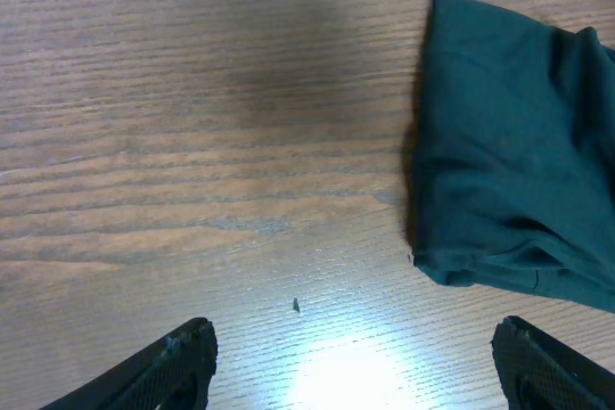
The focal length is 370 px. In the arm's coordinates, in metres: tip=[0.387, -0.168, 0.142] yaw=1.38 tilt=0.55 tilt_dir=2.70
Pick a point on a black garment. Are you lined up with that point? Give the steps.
Black garment: at (538, 227)
Spot straight below the gripper: (320, 273)
Error right in the image ≈ 0.136 m
Error up in the image ≈ 0.032 m
Image right, in the arm's axes = (cos(yaw), sin(yaw)) = (cos(1.38), sin(1.38)) = (0.190, 0.982)
Image up, in the arm's axes = (-sin(yaw), cos(yaw)) = (-0.982, 0.190)
Move = error right * image right + error up * image up = 0.136 * (0.190, 0.982) + 0.032 * (-0.982, 0.190) = (-0.006, 0.140) m
New position = tip + move = (0.387, -0.168) + (-0.006, 0.140) = (0.381, -0.028) m
Distance to move = sqrt((-0.006)^2 + 0.140^2) = 0.140 m
Lined up (within 0.02 m)? 0.140 >= 0.02, so no
